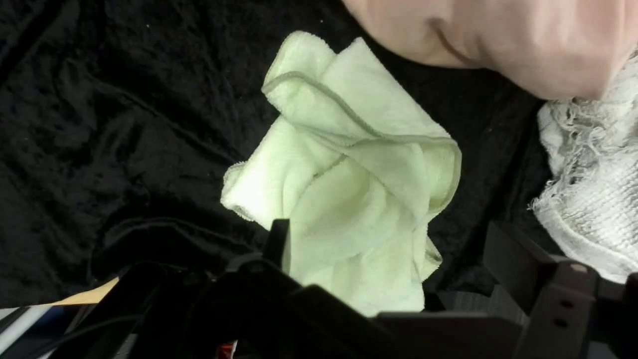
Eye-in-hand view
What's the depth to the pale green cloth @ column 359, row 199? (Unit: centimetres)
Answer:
26.3
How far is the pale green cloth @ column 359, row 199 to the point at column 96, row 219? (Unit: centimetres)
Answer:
21.9
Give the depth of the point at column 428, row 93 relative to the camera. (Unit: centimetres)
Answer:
28.7
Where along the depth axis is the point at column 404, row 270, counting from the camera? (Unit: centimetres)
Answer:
28.0
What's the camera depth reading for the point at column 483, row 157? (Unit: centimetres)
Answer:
30.5
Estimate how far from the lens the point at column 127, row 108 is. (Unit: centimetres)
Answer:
28.2
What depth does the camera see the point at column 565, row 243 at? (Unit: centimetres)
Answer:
29.8
